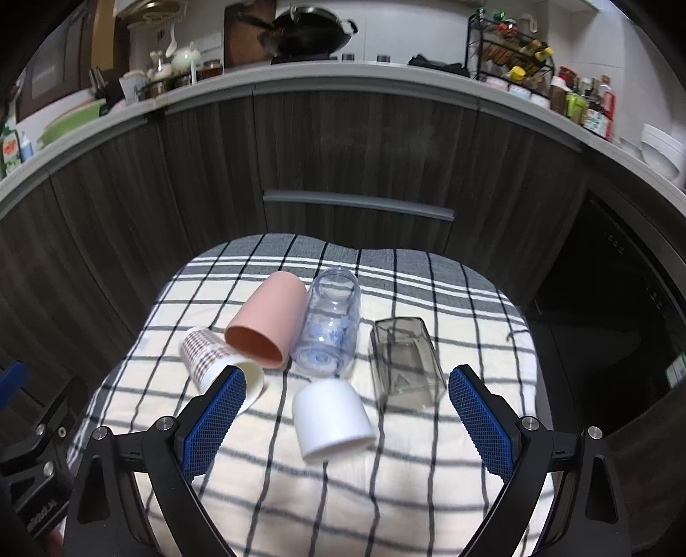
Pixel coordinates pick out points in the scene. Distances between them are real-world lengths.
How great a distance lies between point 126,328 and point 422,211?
3.326 ft

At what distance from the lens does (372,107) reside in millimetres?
534

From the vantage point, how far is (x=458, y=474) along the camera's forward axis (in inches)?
8.10

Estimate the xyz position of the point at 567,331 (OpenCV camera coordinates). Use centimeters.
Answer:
(67.1, 11.1, 58.8)

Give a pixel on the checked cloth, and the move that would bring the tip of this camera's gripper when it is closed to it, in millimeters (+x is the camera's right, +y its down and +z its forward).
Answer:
(386,493), offset (36, 151, 67)

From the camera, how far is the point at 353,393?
22.3 centimetres

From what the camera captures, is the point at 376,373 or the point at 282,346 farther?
the point at 376,373

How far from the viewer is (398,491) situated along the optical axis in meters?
0.20

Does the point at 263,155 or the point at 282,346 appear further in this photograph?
the point at 263,155

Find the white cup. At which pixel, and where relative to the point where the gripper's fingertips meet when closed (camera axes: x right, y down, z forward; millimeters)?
(332, 418), offset (-12, 62, 65)

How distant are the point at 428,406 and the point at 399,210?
1.953 feet

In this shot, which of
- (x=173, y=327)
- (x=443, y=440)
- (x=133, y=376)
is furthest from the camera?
(x=173, y=327)

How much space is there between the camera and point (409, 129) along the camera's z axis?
560mm

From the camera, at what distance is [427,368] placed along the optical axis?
11.15 inches

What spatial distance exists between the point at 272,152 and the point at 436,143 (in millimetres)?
451

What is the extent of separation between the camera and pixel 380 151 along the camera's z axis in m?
0.62

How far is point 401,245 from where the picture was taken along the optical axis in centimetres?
81.0

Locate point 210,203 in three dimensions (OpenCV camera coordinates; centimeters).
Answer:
(-47.7, -32.1, 79.9)

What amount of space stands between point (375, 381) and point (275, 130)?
676 mm
